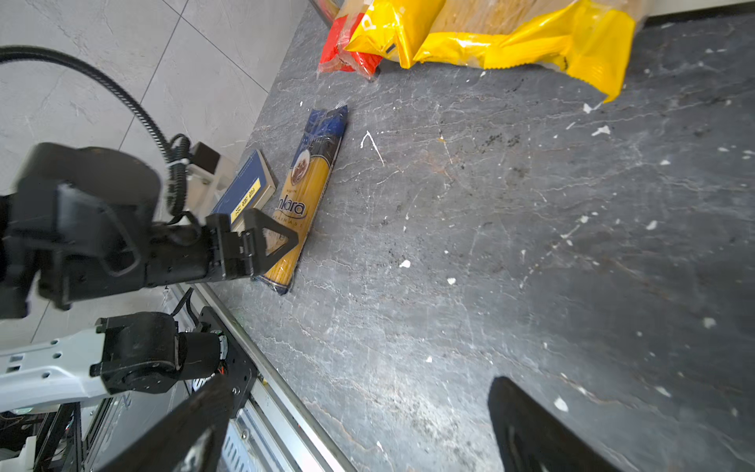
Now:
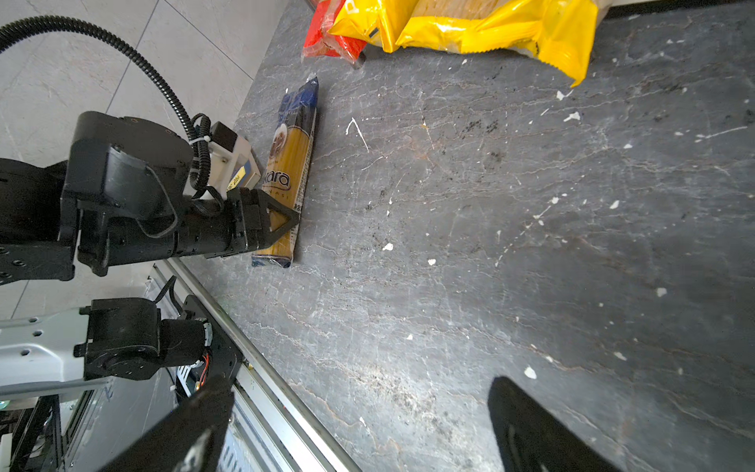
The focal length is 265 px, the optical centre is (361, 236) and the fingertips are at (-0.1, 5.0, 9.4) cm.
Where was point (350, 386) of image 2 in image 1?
[367, 408]
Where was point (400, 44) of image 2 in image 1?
[418, 59]
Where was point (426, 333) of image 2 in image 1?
[446, 356]
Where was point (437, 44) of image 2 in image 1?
[457, 59]
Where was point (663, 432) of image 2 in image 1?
out of view
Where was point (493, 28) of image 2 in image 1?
[518, 44]
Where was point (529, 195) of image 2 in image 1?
[555, 213]
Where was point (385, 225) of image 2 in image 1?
[401, 241]
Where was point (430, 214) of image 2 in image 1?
[449, 231]
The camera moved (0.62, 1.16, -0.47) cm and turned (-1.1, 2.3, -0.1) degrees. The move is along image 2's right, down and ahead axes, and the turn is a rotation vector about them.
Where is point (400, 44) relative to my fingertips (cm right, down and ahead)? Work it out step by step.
Match in image 1: (418, 59)
Lens distortion: small
Without the rotation = (418, 59) rotated by (1.1, -2.3, 0.1) degrees = (408, 53)
Shift in y = 53 - 44 = 9 px, too small to triangulate
Depth ≈ 24.5 cm
Right of the camera ≈ 3.6 cm
Down from the camera ≈ -16.7 cm
Offset = (right, down, depth) - fingertips = (3.6, -16.7, 24.5) - (-0.1, 5.0, 9.4) = (3.7, -21.7, 15.1) cm
Between the fingers? no
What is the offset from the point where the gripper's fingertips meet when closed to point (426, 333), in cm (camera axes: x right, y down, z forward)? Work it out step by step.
Match in image 1: (446, 356)
Lens distortion: small, but non-square pixels can throw off triangulation
Depth ≈ 24.9 cm
Right of the camera ≈ 6.1 cm
Down from the camera ≈ 8.6 cm
Offset = (right, down, depth) - fingertips = (6.1, 8.6, 24.9) - (-0.1, 5.0, 9.4) = (6.2, 3.6, 15.5) cm
Between the fingers? no
